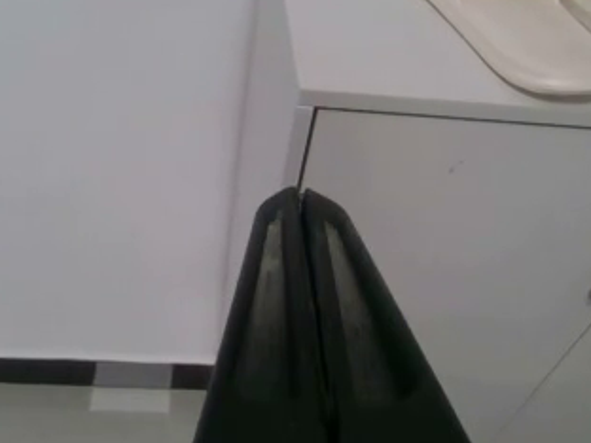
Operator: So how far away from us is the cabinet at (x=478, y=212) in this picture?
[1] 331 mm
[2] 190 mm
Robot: 1
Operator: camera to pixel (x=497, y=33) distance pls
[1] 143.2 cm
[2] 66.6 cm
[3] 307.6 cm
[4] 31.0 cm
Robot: 4
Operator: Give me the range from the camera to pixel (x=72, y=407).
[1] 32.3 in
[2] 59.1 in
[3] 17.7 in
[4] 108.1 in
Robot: 1
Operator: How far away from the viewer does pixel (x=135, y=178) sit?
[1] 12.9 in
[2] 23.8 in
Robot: 2
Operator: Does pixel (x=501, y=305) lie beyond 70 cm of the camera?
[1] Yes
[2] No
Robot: 2
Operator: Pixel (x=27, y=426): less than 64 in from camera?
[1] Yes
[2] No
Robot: 1
